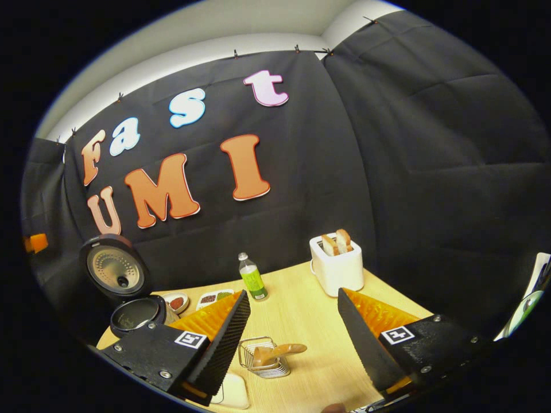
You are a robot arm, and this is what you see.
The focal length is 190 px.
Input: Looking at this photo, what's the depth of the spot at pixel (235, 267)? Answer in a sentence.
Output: The depth is 31.5in.
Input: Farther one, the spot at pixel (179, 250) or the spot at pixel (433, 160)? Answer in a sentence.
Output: That's the spot at pixel (179, 250).
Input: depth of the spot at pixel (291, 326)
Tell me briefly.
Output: Roughly 15.5in from the viewpoint.
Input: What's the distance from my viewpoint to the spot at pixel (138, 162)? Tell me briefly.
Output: Maybe 26.7in.
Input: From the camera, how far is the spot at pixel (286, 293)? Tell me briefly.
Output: Roughly 22.3in.
